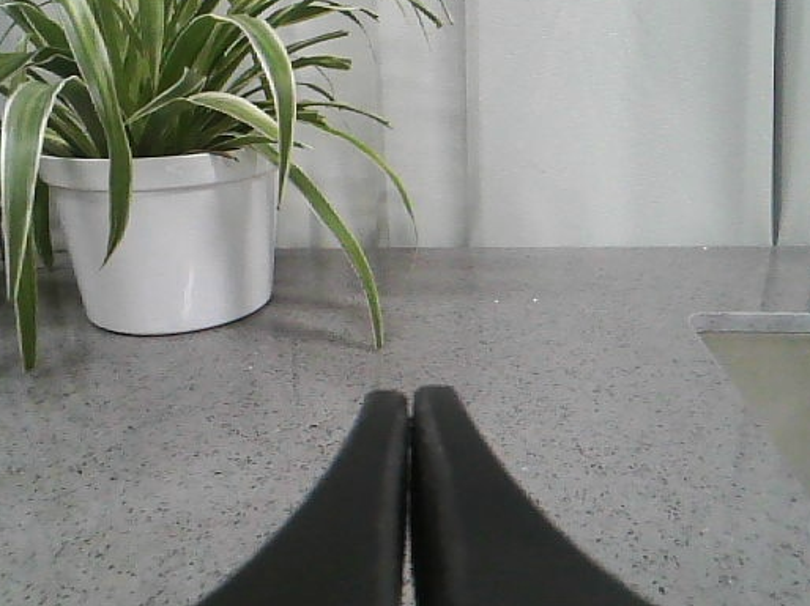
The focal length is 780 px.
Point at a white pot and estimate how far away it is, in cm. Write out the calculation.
Location: (161, 238)
Opposite edges: (67, 245), (274, 240)
Span in pixels = √((274 - 67)² + (245 - 240)²) = 207 px
True span ≈ 14.7 cm
Distance from the camera = focal length · true span / span in pixels = 780 · 14.7 / 207 = 55.4 cm
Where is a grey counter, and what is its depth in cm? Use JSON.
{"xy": [553, 373], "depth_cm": 48.3}
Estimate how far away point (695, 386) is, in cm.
45.9
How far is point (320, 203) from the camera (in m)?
0.525
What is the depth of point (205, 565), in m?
0.318
